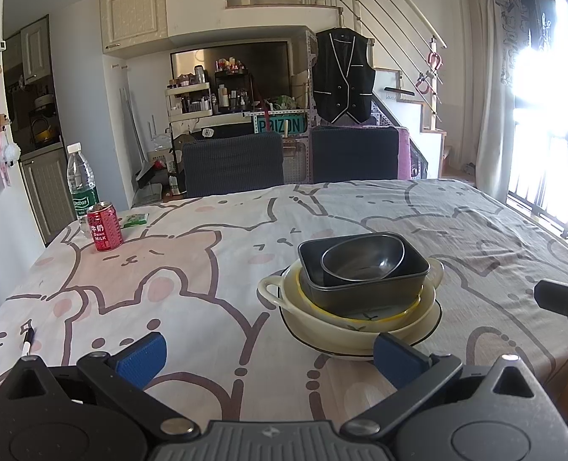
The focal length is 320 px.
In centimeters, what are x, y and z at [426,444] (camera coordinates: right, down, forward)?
(3.0, 4.2, 4.8)

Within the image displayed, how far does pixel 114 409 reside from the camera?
61mm

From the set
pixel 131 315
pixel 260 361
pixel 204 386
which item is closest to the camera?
pixel 204 386

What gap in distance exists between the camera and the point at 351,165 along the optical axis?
4.392ft

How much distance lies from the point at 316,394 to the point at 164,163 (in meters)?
2.575

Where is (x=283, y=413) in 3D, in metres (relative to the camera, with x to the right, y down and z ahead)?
(0.001, 0.177, 0.270)

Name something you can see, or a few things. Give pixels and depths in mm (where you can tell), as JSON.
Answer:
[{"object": "clear water bottle", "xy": [81, 186]}, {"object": "pen", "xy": [28, 340], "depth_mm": 337}, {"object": "yellow-rimmed bowl", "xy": [406, 312], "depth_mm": 300}]

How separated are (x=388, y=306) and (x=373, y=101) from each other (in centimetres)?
225.5

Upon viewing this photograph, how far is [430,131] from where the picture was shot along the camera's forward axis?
2387 millimetres

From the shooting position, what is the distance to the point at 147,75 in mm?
2281

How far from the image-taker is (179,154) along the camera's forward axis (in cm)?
228.1

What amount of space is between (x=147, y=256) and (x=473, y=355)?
1.854ft

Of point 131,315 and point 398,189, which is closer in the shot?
point 131,315

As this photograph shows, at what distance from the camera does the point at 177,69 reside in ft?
7.423

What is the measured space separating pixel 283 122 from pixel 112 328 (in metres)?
2.073

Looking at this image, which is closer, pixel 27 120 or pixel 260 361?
pixel 260 361

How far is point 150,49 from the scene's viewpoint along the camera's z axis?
2.008 meters

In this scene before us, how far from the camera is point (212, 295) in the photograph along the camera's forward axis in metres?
0.446
